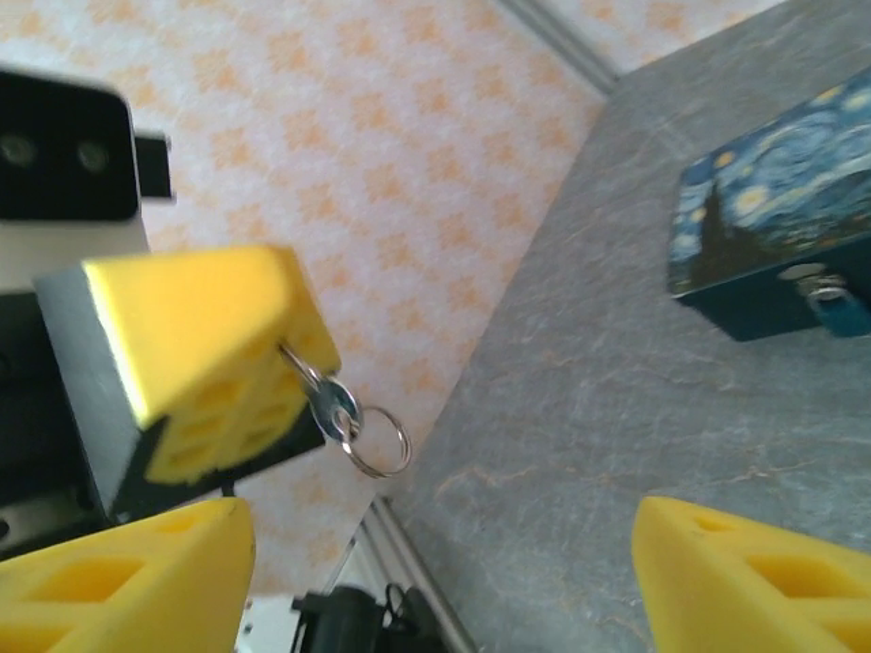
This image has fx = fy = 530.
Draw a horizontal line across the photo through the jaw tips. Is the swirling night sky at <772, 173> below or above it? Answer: above
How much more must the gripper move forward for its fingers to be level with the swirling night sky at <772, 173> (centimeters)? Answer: ~28.3 cm
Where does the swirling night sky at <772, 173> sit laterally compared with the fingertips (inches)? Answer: 8.5 in right
